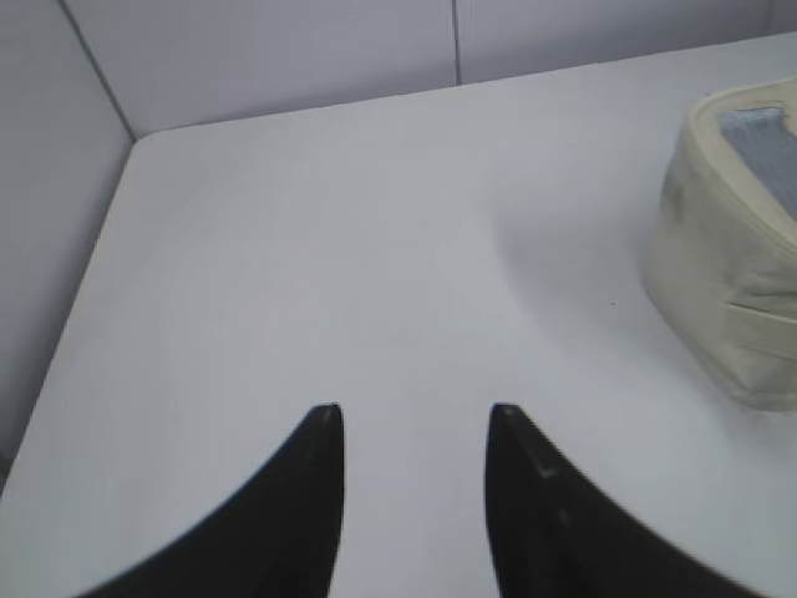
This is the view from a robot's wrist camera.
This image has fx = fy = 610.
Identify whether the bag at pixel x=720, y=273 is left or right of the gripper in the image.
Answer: Right.
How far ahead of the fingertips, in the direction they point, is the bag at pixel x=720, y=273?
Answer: Approx. 9.3in.
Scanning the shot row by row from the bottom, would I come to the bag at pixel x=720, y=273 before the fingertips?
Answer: No.
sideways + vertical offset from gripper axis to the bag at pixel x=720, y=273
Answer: Right 7.1in / down 1.9in.
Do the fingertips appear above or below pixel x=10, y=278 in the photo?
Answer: Below.
